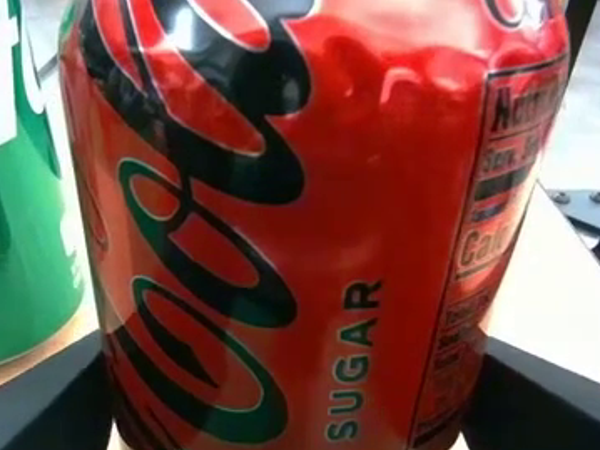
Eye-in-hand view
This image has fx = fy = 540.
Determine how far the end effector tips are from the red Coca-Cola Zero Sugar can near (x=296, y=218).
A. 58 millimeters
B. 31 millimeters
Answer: A. 58 millimeters
